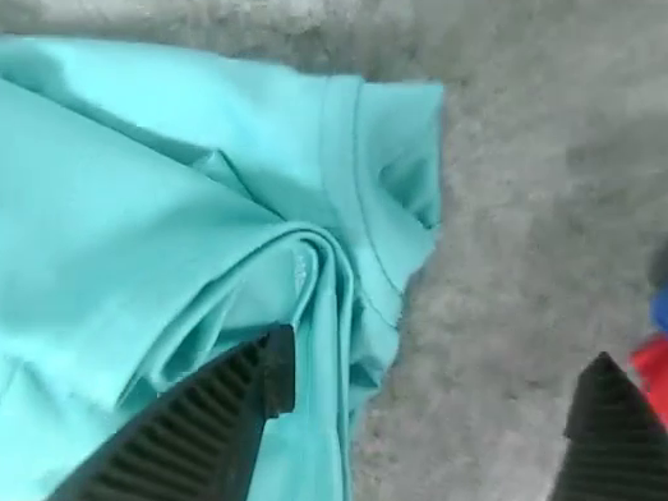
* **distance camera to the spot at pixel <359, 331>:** 15.6 centimeters.
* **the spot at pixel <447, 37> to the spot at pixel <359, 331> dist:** 8.3 centimeters.
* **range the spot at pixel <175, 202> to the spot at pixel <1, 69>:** 5.3 centimeters.
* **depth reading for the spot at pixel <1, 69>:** 13.8 centimeters.
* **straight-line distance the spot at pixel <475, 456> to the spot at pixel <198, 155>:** 14.4 centimeters.
